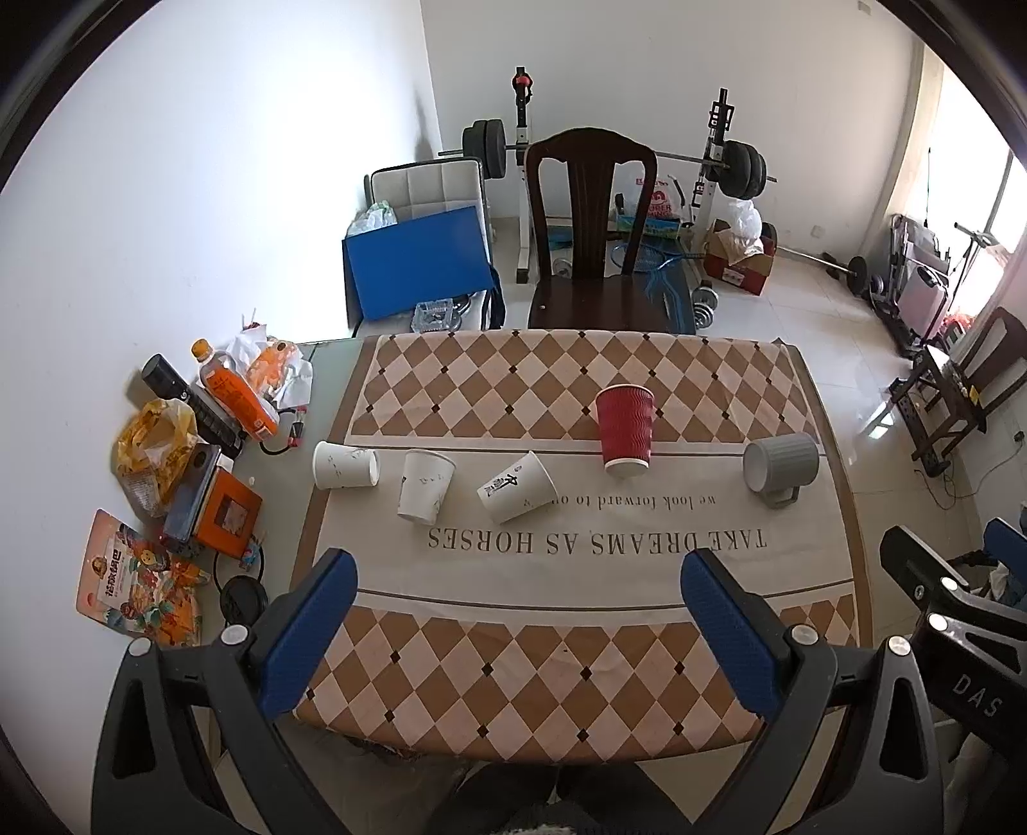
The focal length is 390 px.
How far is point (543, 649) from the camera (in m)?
0.439
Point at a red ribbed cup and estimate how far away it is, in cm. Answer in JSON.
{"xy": [624, 432], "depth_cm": 52.3}
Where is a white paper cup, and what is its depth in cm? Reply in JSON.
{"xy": [345, 466], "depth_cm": 53.3}
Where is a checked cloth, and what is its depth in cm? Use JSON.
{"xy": [578, 668], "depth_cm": 42.2}
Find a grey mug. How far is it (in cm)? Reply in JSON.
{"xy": [780, 464], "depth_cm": 47.1}
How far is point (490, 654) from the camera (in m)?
0.440
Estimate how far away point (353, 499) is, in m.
0.566
